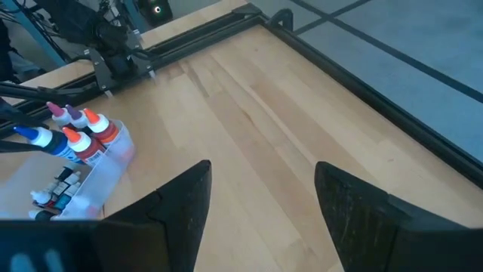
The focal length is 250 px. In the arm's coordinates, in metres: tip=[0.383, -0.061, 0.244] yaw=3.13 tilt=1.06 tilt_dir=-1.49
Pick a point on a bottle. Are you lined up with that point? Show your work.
Bottle: at (87, 148)
Where the gripper would land if it went straight down: below the image
Offset right in the image ≈ -0.269 m
Offset up in the image ≈ 0.161 m
Image right, in the arm's axes = (cos(yaw), sin(yaw)) = (cos(3.13), sin(3.13)) = (-1.000, 0.012)
Image up, in the arm's axes = (-sin(yaw), cos(yaw)) = (-0.012, -1.000)
Move = offset right · image right + offset up · image up = -0.269 · (-1.000, 0.012) + 0.161 · (-0.012, -1.000) = (0.267, -0.164) m
Target = tip + move = (0.383, -0.061) + (0.267, -0.164) = (0.650, -0.225) m
Distance to move = √(0.267² + (-0.164)²) = 0.313 m
Lined up (within 0.02 m)? 0.313 ≥ 0.02, so no
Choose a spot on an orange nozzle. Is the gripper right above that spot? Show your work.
Orange nozzle: at (72, 135)
Where the gripper would land if it went straight down: below the image
Offset right in the image ≈ -0.277 m
Offset up in the image ≈ 0.166 m
Image right, in the arm's axes = (cos(yaw), sin(yaw)) = (cos(3.13), sin(3.13)) = (-1.000, 0.012)
Image up, in the arm's axes = (-sin(yaw), cos(yaw)) = (-0.012, -1.000)
Move = offset right · image right + offset up · image up = -0.277 · (-1.000, 0.012) + 0.166 · (-0.012, -1.000) = (0.275, -0.169) m
Target = tip + move = (0.383, -0.061) + (0.275, -0.169) = (0.658, -0.230) m
Distance to move = √(0.275² + (-0.169)²) = 0.323 m
Lined up (within 0.02 m)? 0.323 ≥ 0.02, so no
